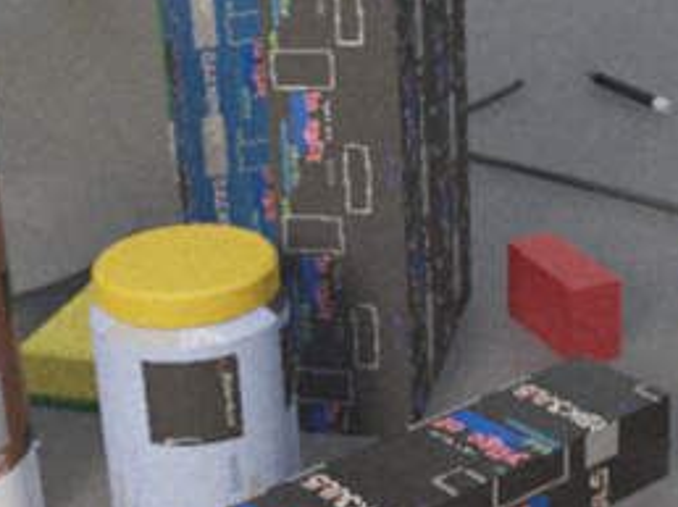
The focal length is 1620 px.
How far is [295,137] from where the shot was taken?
26.50 inches

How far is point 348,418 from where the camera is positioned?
72.0 cm

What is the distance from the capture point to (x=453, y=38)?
0.773 metres

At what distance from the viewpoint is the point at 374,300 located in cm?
69.4

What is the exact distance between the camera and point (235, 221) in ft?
2.715

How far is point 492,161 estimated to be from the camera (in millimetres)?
1037
